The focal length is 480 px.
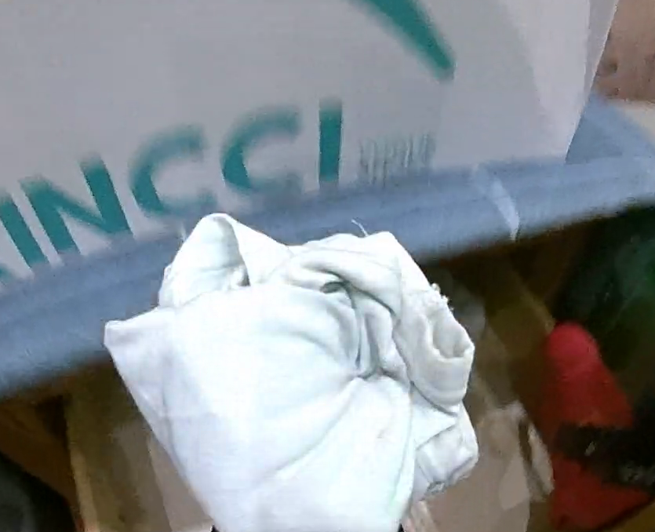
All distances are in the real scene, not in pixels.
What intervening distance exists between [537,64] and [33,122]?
18.2 centimetres

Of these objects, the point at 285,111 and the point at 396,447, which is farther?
the point at 285,111

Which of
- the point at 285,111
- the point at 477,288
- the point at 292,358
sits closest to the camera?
the point at 292,358

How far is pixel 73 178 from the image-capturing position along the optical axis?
0.145m

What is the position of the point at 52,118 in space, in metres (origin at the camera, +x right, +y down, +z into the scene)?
(-0.081, -0.050, 0.126)

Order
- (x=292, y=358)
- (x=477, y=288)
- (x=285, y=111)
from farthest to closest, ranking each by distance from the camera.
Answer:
1. (x=477, y=288)
2. (x=285, y=111)
3. (x=292, y=358)

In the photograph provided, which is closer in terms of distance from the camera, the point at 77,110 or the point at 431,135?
the point at 77,110

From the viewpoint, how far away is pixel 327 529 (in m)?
0.083

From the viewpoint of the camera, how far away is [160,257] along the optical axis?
16.4cm

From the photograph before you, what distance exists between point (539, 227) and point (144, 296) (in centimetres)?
15.8

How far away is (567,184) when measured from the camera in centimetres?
20.6

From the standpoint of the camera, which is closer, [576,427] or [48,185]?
[48,185]

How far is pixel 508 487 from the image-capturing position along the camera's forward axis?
1.059 feet

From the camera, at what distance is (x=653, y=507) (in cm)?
19.5

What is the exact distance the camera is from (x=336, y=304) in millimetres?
95

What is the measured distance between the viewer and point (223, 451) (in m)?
0.085

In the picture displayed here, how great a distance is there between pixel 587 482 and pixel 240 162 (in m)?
0.235

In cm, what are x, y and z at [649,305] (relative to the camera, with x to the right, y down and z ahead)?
(29.1, 1.8, 36.8)

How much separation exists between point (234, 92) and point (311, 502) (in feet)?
0.400

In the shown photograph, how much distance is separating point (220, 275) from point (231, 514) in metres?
0.048

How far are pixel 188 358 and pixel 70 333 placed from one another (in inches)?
3.11

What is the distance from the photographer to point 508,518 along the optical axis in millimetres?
306

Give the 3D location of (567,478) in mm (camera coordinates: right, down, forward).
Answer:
(142, 114, 234)
